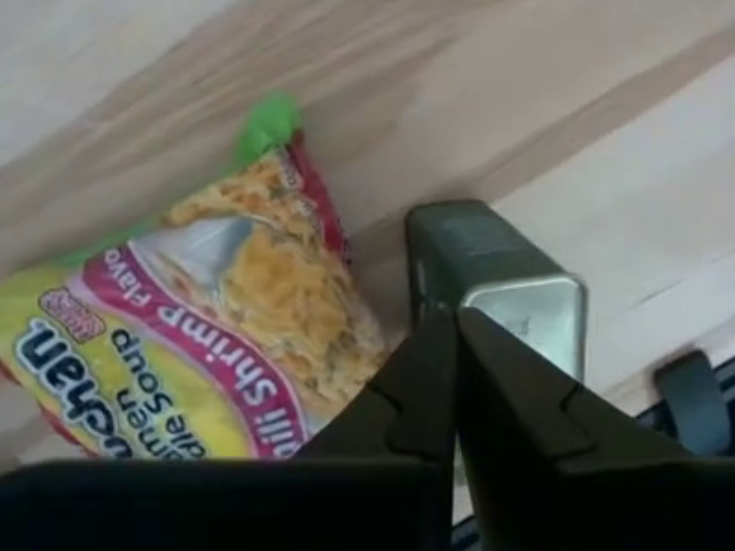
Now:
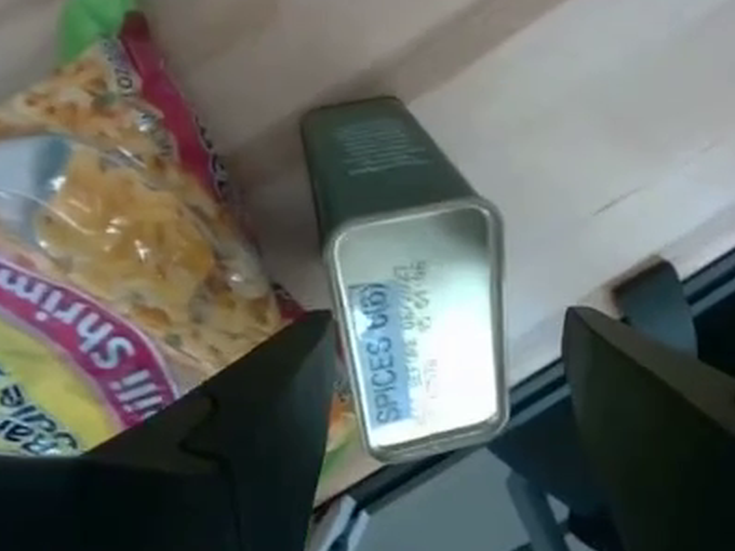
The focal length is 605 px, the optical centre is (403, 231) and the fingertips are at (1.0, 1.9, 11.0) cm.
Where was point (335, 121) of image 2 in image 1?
[443, 216]
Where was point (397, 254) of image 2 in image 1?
[509, 313]
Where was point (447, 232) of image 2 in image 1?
[546, 299]
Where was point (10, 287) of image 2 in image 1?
[190, 333]
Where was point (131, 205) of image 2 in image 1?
[291, 273]
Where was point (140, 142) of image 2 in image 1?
[301, 225]
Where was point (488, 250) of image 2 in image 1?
[575, 314]
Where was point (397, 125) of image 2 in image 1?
[493, 221]
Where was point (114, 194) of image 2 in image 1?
[280, 264]
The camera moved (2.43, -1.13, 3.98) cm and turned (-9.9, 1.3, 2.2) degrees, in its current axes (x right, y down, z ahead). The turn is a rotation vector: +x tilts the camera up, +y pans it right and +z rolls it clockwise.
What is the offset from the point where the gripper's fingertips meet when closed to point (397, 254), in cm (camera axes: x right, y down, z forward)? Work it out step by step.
Same point in image 1: (509, 313)
Lens distortion: small
Corrected for the turn = (509, 313) rotated by (9.9, -1.3, -2.2) degrees = (495, 204)
Disparity in x = 495 - 397 = 98 px
Pixels from centre = 495 - 403 = 92 px
Depth = (focal length × move right - pixels from centre × move ahead) / disparity = (605 × 2.43 - 92 × 3.98) / 98 = (1470.15 - 366.16) / 98 = 1103.99 / 98 = 11.3 cm
Right of the camera = (x - centre x) × depth / focal length = (397 - 403) × 11.3 / 605 = -0.1 cm
Down from the camera = (y - centre y) × depth / focal length = (254 - 231) × 11.3 / 605 = 0.4 cm
Offset = (right, down, depth) - fingertips = (-0.1, 0.4, 11.3) - (1.0, 1.9, 11.0) = (-1.1, -1.5, 0.3) cm
Between the fingers? maybe
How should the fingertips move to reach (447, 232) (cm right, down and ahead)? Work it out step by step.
Same point in image 1: (546, 299)
Lens distortion: small
Corrected for the turn = (546, 299) rotated by (9.9, -1.3, -2.2) degrees = (532, 189)
Disparity in x = 532 - 447 = 85 px
Pixels from centre = 532 - 403 = 129 px
Depth = (focal length × move right - pixels from centre × move ahead) / disparity = (605 × 2.43 - 129 × 3.98) / 85 = (1470.15 - 513.42) / 85 = 956.73 / 85 = 11.3 cm
Right of the camera = (x - centre x) × depth / focal length = (447 - 403) × 11.3 / 605 = 0.8 cm
Down from the camera = (y - centre y) × depth / focal length = (232 - 231) × 11.3 / 605 = 0.0 cm
Offset = (right, down, depth) - fingertips = (0.8, 0.0, 11.3) - (1.0, 1.9, 11.0) = (-0.2, -1.9, 0.3) cm
Between the fingers? maybe
